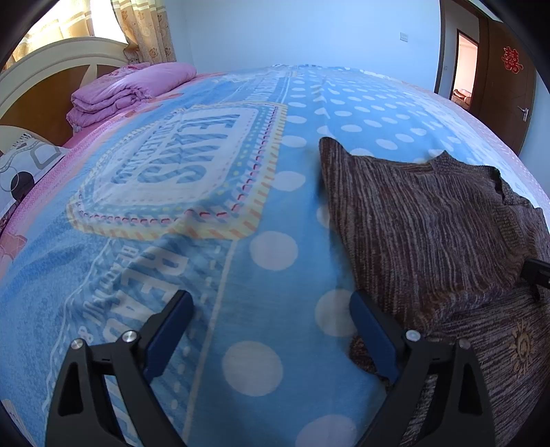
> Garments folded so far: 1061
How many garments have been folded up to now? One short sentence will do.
So far, 1061 garments have been folded.
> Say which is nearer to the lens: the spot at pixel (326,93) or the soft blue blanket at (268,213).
The soft blue blanket at (268,213), it seems.
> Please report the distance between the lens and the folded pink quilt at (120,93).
Roughly 49.2cm.
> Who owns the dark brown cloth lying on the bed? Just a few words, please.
Can't tell from the photo.
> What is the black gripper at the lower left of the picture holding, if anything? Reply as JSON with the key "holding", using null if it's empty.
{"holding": null}
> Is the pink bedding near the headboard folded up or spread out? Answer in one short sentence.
The pink bedding is folded up.
